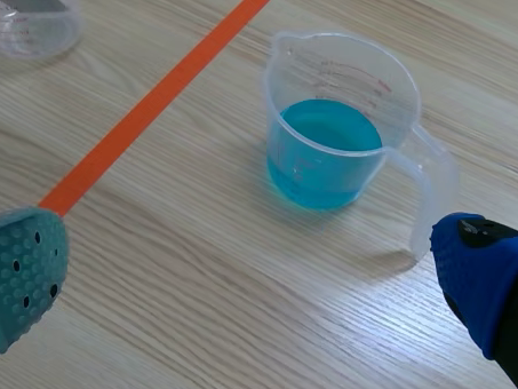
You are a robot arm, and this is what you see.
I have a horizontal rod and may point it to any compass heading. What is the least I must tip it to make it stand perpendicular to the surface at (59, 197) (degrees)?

Roughly 90°.

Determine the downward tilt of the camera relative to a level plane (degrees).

Roughly 60°.

